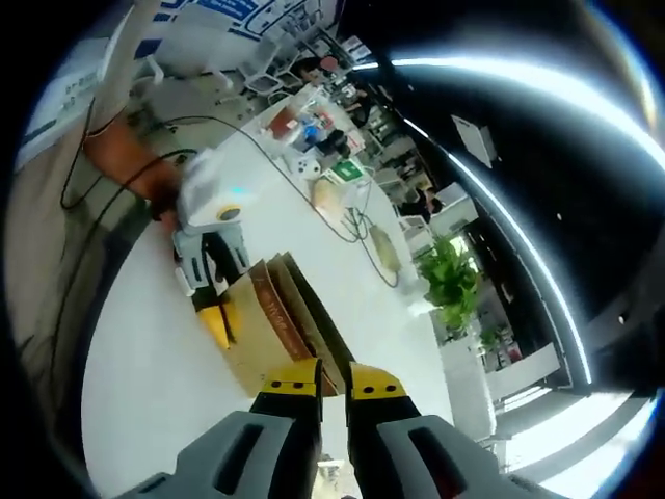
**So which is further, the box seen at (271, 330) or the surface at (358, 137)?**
the surface at (358, 137)

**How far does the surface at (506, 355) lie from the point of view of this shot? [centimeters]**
367.0cm

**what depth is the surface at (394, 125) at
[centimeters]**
518.2cm

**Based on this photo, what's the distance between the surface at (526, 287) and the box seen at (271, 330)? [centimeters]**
544.3cm

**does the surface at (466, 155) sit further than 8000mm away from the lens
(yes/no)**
no

